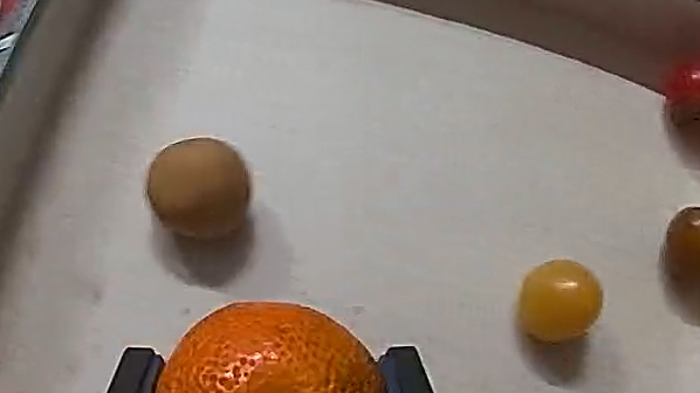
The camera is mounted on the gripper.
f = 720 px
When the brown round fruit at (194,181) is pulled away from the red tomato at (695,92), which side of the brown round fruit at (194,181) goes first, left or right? left
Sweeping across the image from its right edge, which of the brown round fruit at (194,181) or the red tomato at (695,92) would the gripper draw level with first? the red tomato
